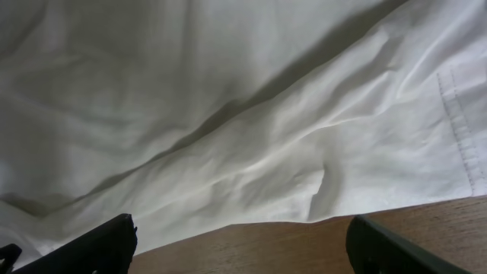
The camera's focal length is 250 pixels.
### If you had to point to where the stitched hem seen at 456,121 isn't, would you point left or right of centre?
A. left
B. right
A

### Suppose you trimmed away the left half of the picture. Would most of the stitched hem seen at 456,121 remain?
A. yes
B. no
A

